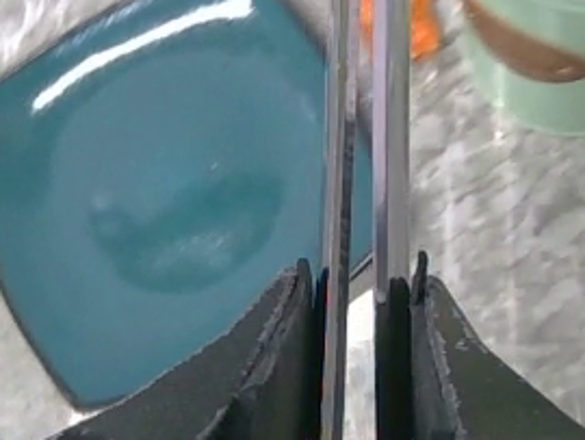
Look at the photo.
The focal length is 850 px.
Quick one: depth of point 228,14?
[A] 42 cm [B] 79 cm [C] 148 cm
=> [A]
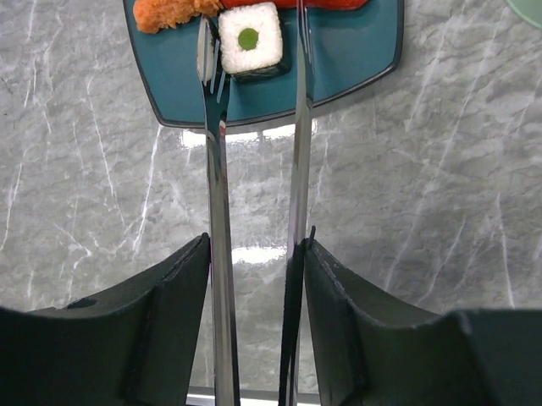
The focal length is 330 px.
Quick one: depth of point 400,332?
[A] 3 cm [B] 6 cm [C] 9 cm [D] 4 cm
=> [D]
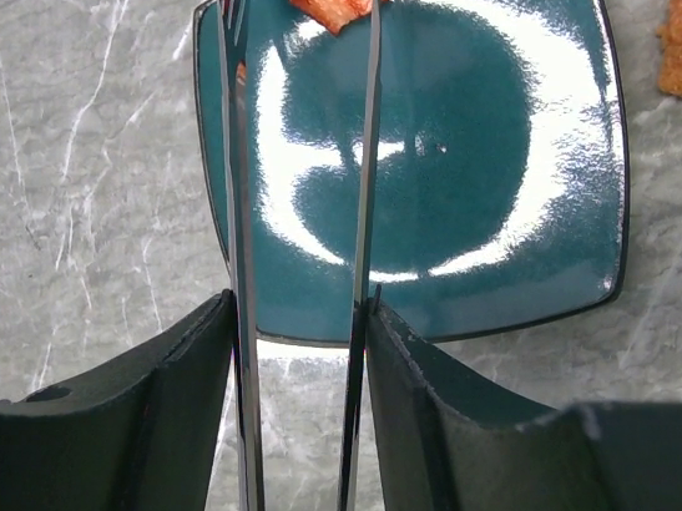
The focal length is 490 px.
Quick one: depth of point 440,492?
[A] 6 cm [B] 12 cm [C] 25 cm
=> [A]
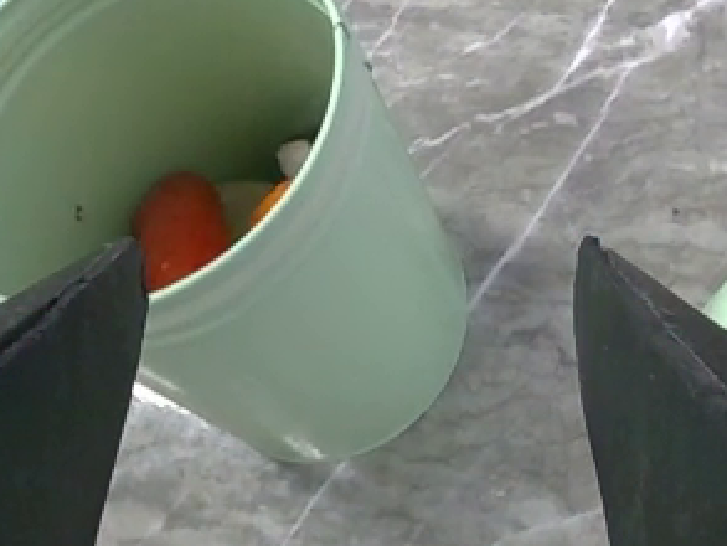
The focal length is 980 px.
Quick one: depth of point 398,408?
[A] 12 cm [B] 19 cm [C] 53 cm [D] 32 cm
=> [D]
